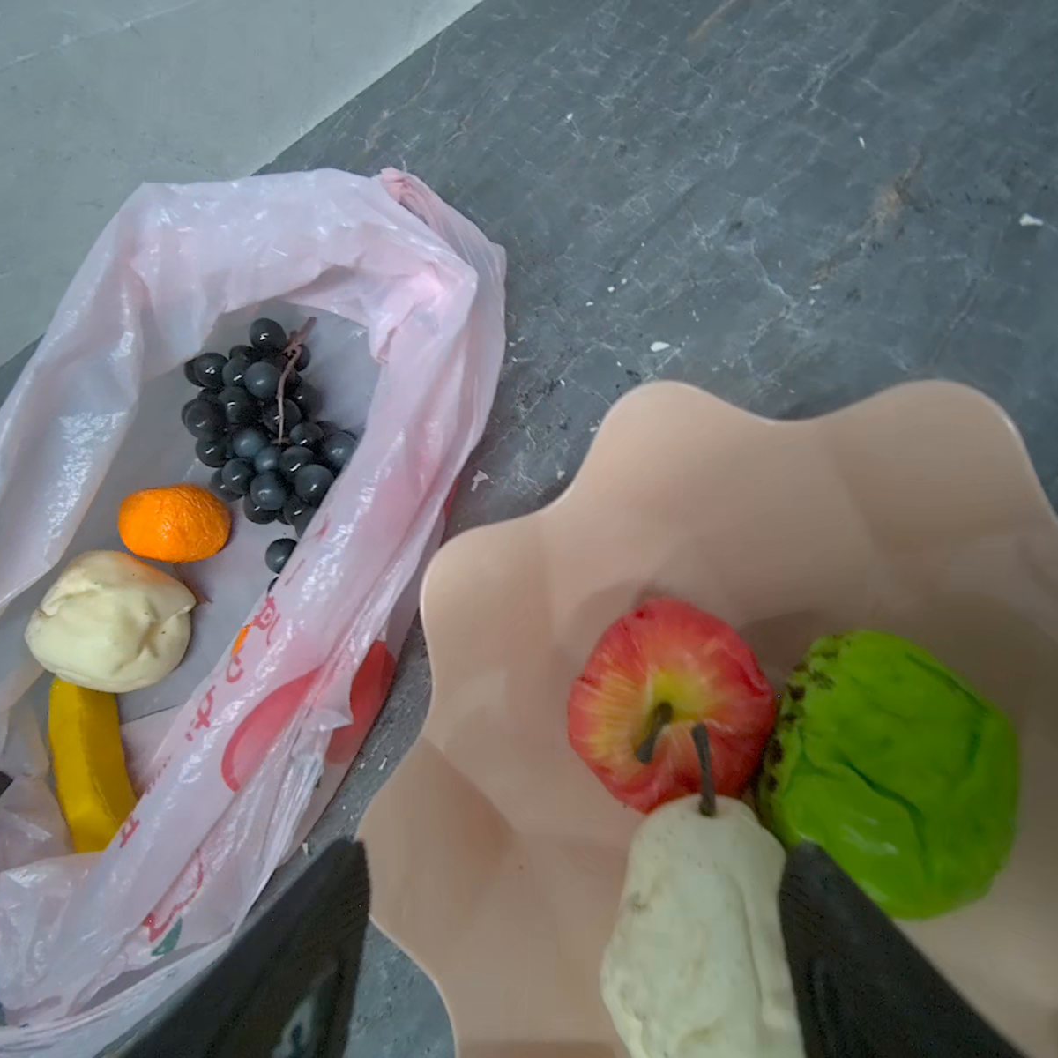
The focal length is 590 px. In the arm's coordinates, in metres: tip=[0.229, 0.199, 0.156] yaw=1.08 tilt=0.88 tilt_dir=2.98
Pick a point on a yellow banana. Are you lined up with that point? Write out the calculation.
Yellow banana: pixel (86, 770)
Spot straight below the gripper: (672, 824)
Error right in the picture ≈ -0.314 m
Error up in the picture ≈ 0.016 m
Picture right, in the arm's axes = (cos(yaw), sin(yaw)) = (cos(1.08), sin(1.08)) = (0.471, 0.882)
Picture up, in the arm's axes = (-sin(yaw), cos(yaw)) = (-0.882, 0.471)
Move = error right × picture right + error up × picture up = -0.314 × (0.471, 0.882) + 0.016 × (-0.882, 0.471) = (-0.162, -0.269) m
Target = tip + move = (0.229, 0.199) + (-0.162, -0.269) = (0.067, -0.070) m
Distance to move = √((-0.162)² + (-0.269)²) = 0.314 m
Lined up (within 0.02 m)? 0.314 ≥ 0.02, so no
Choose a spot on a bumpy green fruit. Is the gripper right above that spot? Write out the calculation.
Bumpy green fruit: pixel (897, 770)
Spot straight below the gripper: (672, 824)
Error right in the picture ≈ 0.058 m
Error up in the picture ≈ 0.013 m
Picture right, in the arm's axes = (cos(yaw), sin(yaw)) = (cos(1.08), sin(1.08)) = (0.471, 0.882)
Picture up, in the arm's axes = (-sin(yaw), cos(yaw)) = (-0.882, 0.471)
Move = error right × picture right + error up × picture up = 0.058 × (0.471, 0.882) + 0.013 × (-0.882, 0.471) = (0.016, 0.057) m
Target = tip + move = (0.229, 0.199) + (0.016, 0.057) = (0.245, 0.256) m
Distance to move = √(0.016² + 0.057²) = 0.059 m
Lined up (within 0.02 m)? 0.059 ≥ 0.02, so no
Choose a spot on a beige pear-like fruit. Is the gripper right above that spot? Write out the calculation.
Beige pear-like fruit: pixel (697, 924)
Spot straight below the gripper: (672, 824)
Error right in the picture ≈ 0.005 m
Error up in the picture ≈ -0.022 m
Picture right, in the arm's axes = (cos(yaw), sin(yaw)) = (cos(1.08), sin(1.08)) = (0.471, 0.882)
Picture up, in the arm's axes = (-sin(yaw), cos(yaw)) = (-0.882, 0.471)
Move = error right × picture right + error up × picture up = 0.005 × (0.471, 0.882) + (-0.022) × (-0.882, 0.471) = (0.022, -0.006) m
Target = tip + move = (0.229, 0.199) + (0.022, -0.006) = (0.251, 0.193) m
Distance to move = √(0.022² + (-0.006)²) = 0.023 m
Lined up (within 0.02 m)? 0.023 ≥ 0.02, so no
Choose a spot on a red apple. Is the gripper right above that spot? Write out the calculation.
Red apple: pixel (668, 697)
Spot straight below the gripper: (672, 824)
Error right in the picture ≈ 0.000 m
Error up in the picture ≈ 0.032 m
Picture right, in the arm's axes = (cos(yaw), sin(yaw)) = (cos(1.08), sin(1.08)) = (0.471, 0.882)
Picture up, in the arm's axes = (-sin(yaw), cos(yaw)) = (-0.882, 0.471)
Move = error right × picture right + error up × picture up = 0.000 × (0.471, 0.882) + 0.032 × (-0.882, 0.471) = (-0.028, 0.015) m
Target = tip + move = (0.229, 0.199) + (-0.028, 0.015) = (0.201, 0.214) m
Distance to move = √((-0.028)² + 0.015²) = 0.032 m
Lined up (within 0.02 m)? 0.032 ≥ 0.02, so no
